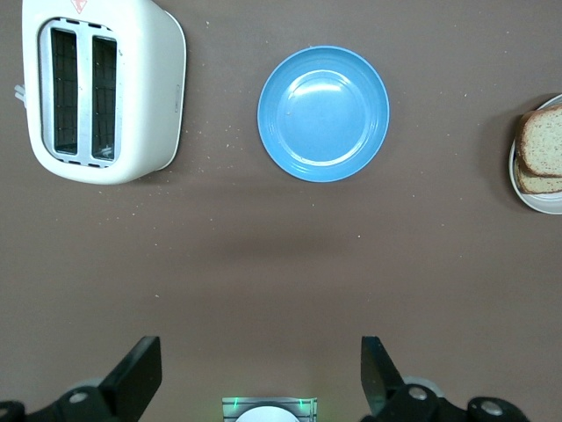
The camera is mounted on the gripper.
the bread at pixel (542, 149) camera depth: 51cm
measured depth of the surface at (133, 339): 65cm
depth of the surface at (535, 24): 50cm
